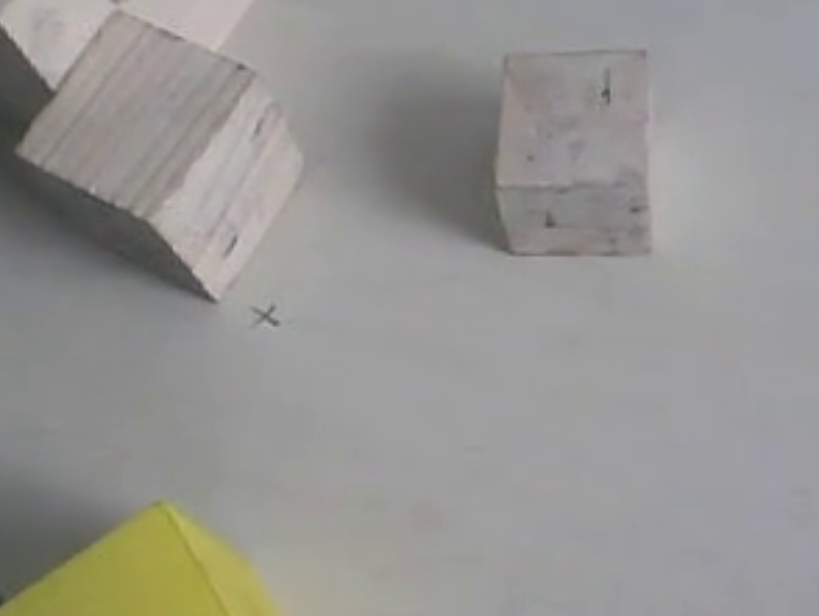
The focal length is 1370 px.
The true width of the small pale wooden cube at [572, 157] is 3.8 cm.
